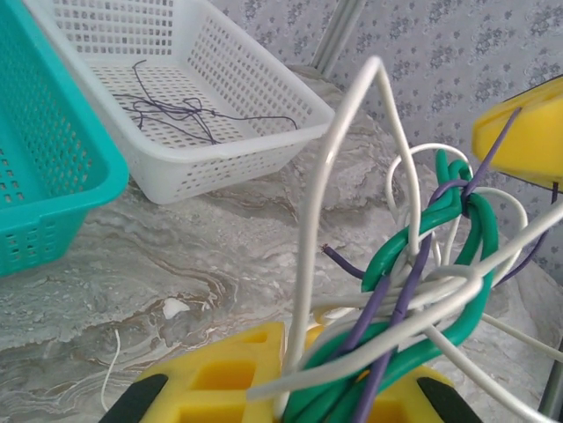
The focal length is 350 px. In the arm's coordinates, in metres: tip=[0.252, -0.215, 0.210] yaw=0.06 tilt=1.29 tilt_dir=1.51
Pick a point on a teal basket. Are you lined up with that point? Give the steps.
Teal basket: at (63, 167)
Going straight down, the gripper lands: below the picture
Gap right in the picture ~ -0.144 m
Gap up in the picture ~ 0.185 m
Picture right, in the arm's axes = (cos(yaw), sin(yaw)) = (cos(0.06), sin(0.06)) = (0.998, 0.060)
Picture up, in the arm's axes = (-sin(yaw), cos(yaw)) = (-0.060, 0.998)
Move = gap right * picture right + gap up * picture up = -0.144 * (0.998, 0.060) + 0.185 * (-0.060, 0.998) = (-0.155, 0.176) m
Goal = tip + move = (0.252, -0.215) + (-0.155, 0.176) = (0.097, -0.039) m
Distance to move = sqrt((-0.155)**2 + 0.176**2) = 0.235 m
Lined up (within 0.02 m)? 0.235 >= 0.02, so no
